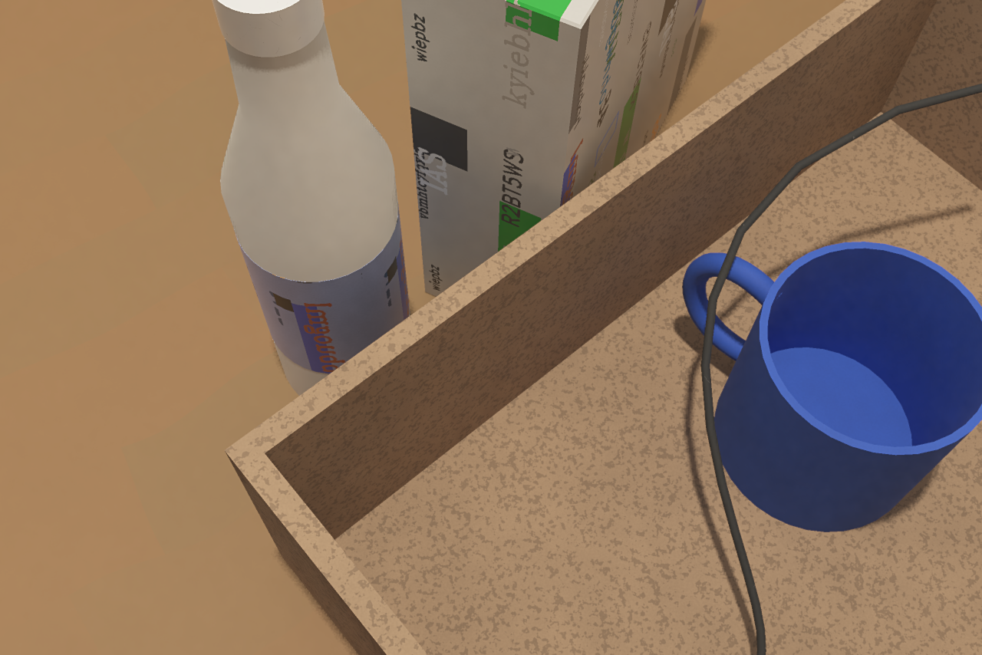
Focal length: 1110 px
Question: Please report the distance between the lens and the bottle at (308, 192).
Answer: About 35.6 centimetres

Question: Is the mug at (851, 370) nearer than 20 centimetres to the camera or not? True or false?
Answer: False

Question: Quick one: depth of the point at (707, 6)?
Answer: About 60.9 centimetres

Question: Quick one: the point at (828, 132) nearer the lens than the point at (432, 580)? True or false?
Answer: False

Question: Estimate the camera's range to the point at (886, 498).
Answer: About 43.4 centimetres

